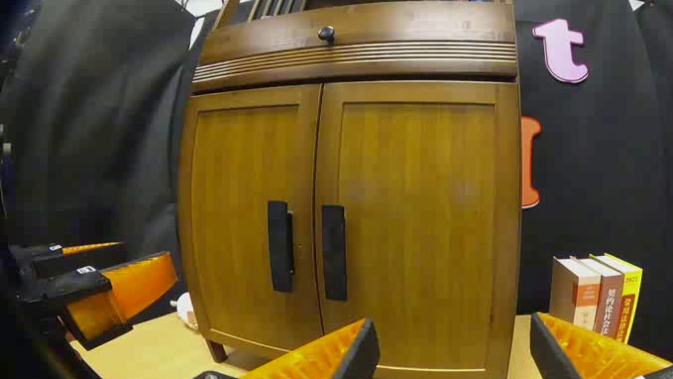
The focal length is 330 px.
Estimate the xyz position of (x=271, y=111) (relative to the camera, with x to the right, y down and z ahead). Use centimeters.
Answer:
(-11.4, -13.9, 50.5)

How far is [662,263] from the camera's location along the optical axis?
60.5 centimetres

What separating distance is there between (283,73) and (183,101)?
3.626 ft

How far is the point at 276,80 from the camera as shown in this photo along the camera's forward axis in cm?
50.6

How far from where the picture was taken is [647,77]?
63.5 cm

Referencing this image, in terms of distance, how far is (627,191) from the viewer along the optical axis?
687 millimetres

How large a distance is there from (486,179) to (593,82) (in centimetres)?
82.0

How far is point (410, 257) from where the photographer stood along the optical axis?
431mm

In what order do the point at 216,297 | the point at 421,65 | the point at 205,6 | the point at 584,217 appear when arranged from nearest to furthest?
the point at 421,65 < the point at 216,297 < the point at 584,217 < the point at 205,6

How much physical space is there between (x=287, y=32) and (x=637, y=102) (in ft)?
3.614

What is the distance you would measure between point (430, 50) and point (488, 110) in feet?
0.463

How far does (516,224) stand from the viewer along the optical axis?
0.374 meters

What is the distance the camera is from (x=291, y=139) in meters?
0.490

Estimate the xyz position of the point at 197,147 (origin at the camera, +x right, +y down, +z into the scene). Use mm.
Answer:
(-265, -80, 549)

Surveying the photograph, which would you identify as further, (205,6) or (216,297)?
(205,6)

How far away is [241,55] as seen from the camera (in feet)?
1.750

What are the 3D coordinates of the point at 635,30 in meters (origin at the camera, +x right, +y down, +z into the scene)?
(1.062, -0.707, 0.641)

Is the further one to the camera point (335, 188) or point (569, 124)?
point (569, 124)

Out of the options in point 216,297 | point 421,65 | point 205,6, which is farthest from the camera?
point 205,6

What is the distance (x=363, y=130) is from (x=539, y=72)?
0.795 metres

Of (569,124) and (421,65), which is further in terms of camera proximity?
(569,124)

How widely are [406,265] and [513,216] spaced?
0.170 m

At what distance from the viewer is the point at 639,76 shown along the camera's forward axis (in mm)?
651
